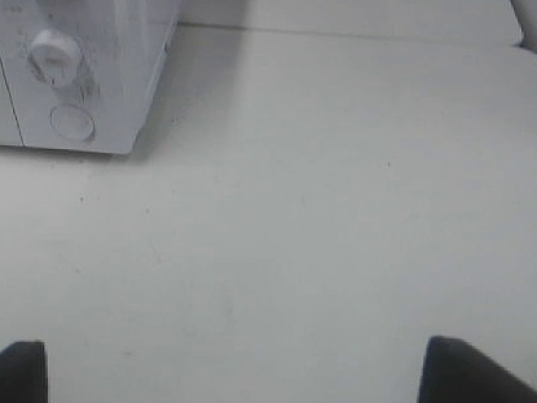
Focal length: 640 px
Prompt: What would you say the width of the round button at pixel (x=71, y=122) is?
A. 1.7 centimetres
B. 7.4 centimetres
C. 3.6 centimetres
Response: C

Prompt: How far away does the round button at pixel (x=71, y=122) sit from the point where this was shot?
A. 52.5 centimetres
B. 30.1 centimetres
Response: A

